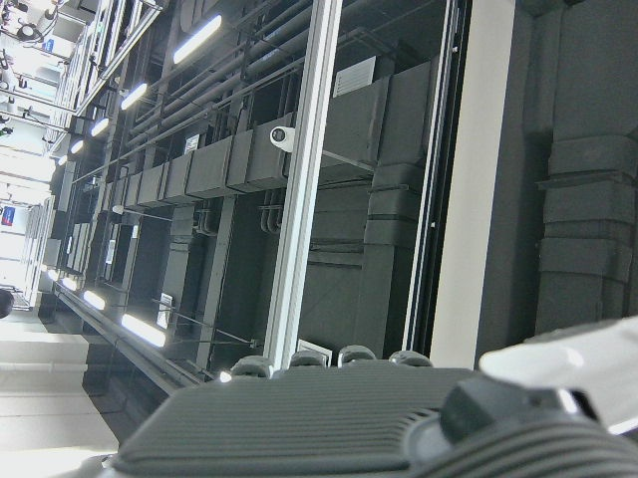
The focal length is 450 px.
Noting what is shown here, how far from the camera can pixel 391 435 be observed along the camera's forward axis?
0.10 m

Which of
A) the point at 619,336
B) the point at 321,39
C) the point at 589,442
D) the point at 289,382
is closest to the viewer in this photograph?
the point at 589,442

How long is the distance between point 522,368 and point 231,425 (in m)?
0.06

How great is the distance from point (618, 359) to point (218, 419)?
87mm

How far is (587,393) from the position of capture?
0.09 meters

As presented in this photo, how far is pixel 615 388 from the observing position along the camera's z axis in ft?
0.30

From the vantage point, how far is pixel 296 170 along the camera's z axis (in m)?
1.04

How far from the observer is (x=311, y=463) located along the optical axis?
0.09 metres

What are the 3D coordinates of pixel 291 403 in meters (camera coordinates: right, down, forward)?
(-0.007, 0.040, 0.110)

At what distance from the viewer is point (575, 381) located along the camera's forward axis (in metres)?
0.09

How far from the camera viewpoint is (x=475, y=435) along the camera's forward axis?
8.2 cm

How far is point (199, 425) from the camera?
0.332 feet

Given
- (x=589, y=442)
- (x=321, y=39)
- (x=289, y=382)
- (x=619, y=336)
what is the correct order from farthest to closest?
(x=321, y=39), (x=289, y=382), (x=619, y=336), (x=589, y=442)

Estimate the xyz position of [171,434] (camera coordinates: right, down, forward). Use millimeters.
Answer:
(-32, 42, 98)

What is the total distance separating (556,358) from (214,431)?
0.07 metres

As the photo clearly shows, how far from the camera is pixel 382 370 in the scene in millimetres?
134

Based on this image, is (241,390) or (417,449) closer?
(417,449)

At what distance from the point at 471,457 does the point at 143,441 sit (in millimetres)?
67

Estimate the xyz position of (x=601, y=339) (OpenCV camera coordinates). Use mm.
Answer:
(62, 21, 99)

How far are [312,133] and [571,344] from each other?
0.98 meters

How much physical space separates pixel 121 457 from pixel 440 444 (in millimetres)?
65

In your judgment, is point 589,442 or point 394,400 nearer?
point 589,442
